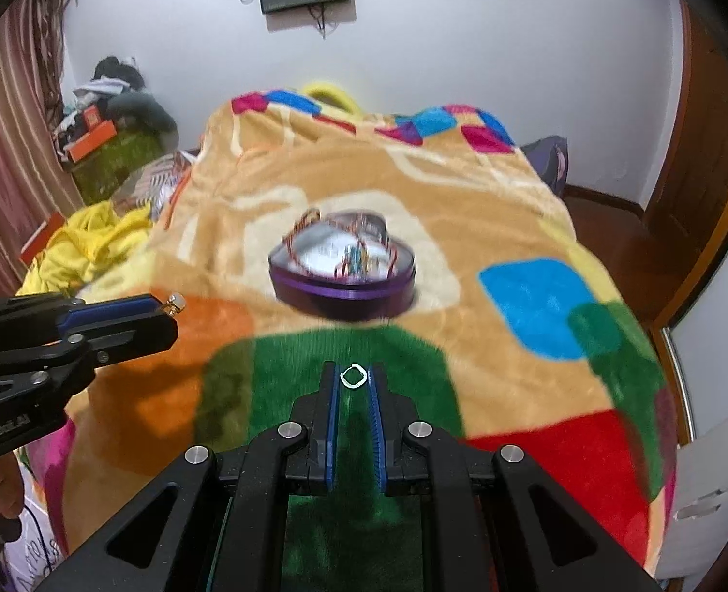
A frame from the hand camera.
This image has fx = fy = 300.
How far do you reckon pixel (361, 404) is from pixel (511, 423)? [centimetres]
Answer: ~8.2 centimetres
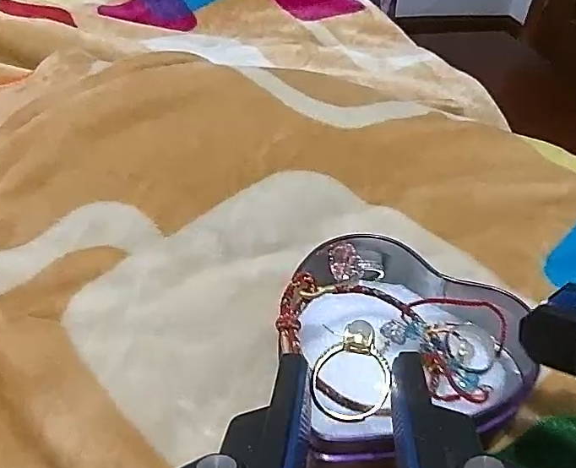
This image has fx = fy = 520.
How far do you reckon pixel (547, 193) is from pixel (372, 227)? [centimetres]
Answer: ~11.4 centimetres
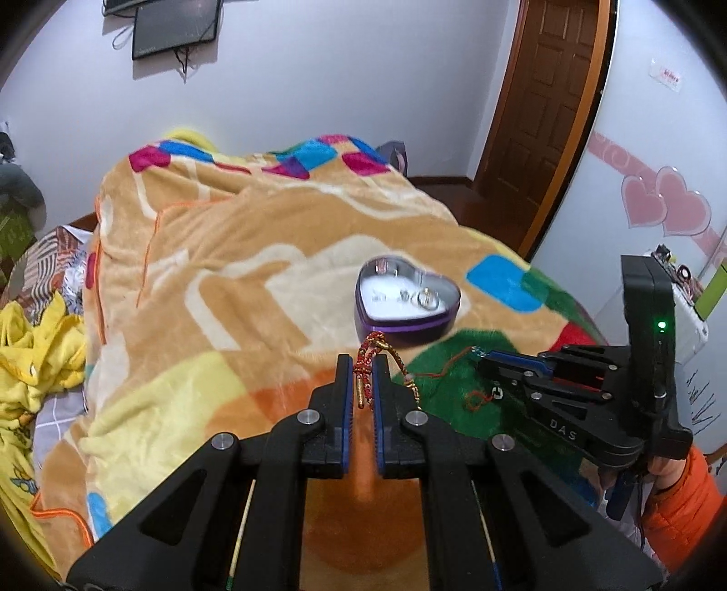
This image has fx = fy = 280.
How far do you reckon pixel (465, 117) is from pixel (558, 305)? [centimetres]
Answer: ~195.6 centimetres
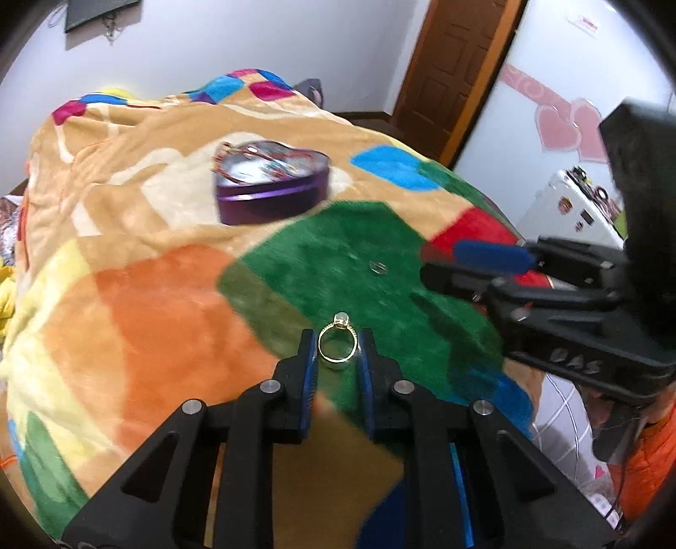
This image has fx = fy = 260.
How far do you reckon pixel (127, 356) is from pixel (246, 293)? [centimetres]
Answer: ~7.9 centimetres
